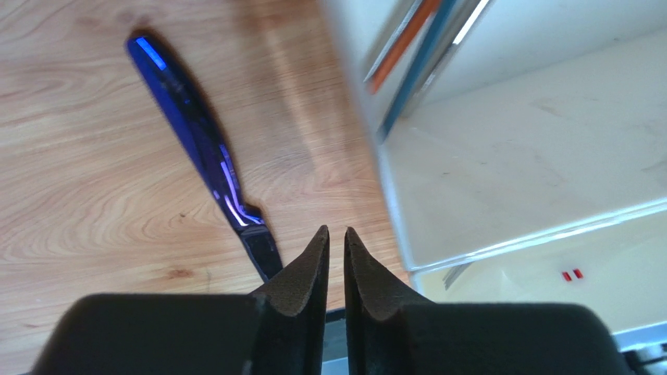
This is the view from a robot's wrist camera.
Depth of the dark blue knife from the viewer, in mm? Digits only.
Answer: 125
